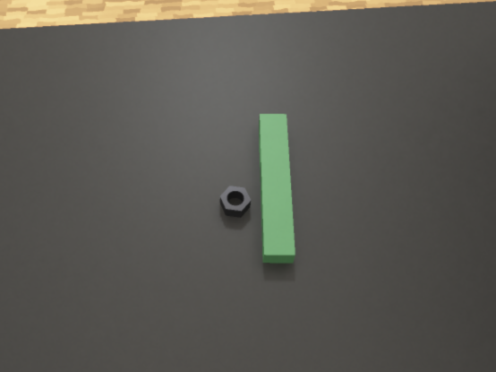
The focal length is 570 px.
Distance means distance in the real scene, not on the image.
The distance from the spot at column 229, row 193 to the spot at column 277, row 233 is 2.5 inches.
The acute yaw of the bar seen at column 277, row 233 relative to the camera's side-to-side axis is 89°.
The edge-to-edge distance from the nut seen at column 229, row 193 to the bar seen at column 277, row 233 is 0.4 inches.
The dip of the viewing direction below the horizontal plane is 58°.
